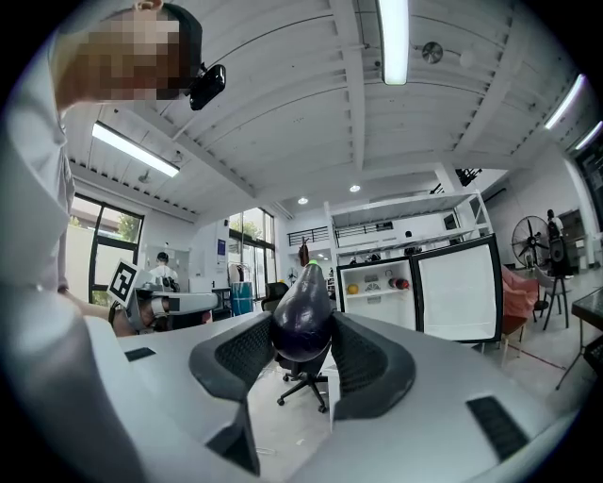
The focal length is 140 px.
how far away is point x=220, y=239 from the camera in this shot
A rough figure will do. 12 feet
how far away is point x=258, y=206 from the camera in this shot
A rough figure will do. 9 feet
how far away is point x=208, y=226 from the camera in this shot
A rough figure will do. 11 feet
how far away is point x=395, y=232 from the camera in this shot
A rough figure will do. 19 feet
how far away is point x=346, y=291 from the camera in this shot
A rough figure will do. 3 feet
